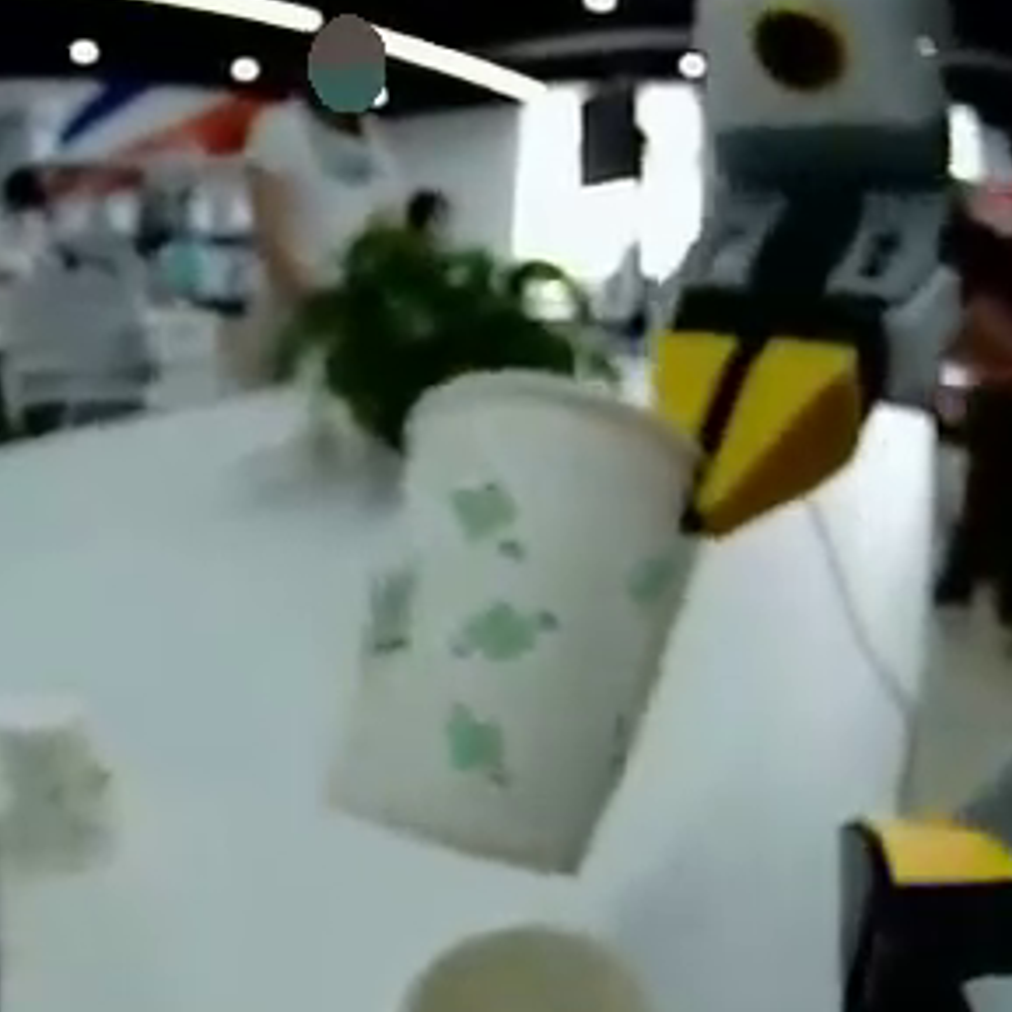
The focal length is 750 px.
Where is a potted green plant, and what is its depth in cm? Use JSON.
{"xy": [418, 313], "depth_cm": 76.7}
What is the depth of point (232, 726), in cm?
46.3
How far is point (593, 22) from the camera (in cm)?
422.1
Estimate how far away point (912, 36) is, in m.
0.135
